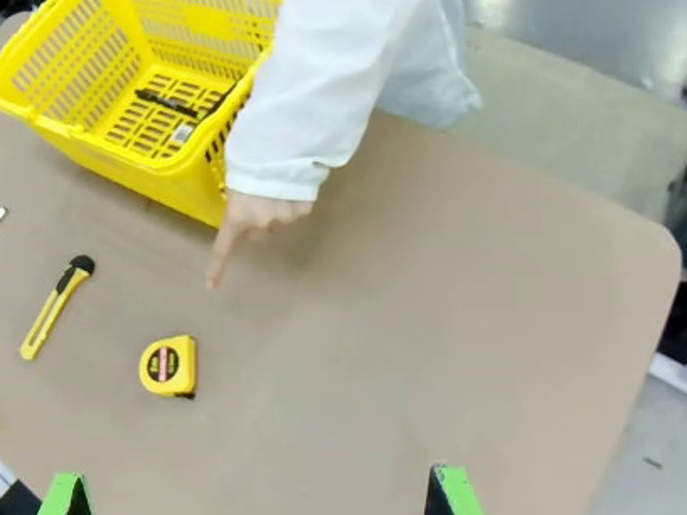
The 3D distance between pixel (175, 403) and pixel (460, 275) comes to 321 millimeters.
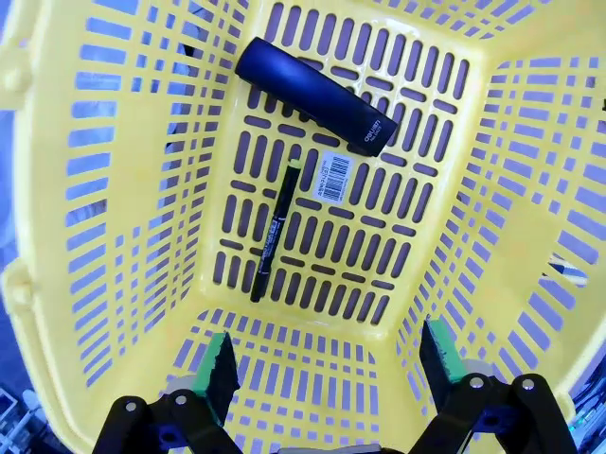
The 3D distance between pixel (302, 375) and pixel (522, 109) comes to 254 millimeters.
